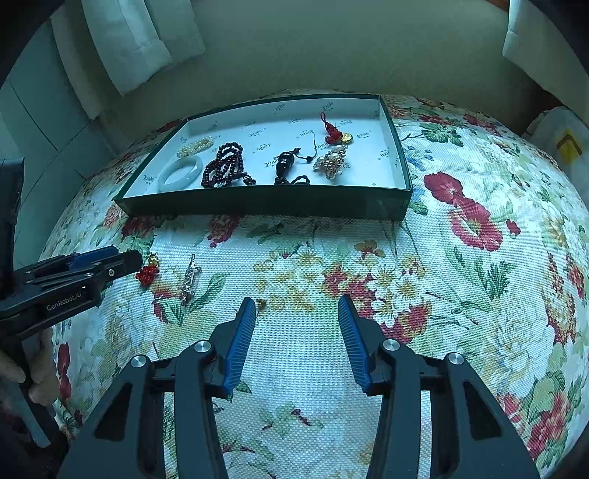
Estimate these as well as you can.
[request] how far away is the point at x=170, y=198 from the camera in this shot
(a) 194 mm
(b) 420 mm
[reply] a
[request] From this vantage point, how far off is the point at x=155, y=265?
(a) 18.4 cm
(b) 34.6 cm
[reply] a
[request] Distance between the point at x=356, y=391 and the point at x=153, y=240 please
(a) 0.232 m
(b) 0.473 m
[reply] a
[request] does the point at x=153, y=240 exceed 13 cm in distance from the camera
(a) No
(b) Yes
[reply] b
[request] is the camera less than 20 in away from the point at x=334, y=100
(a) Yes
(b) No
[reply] a
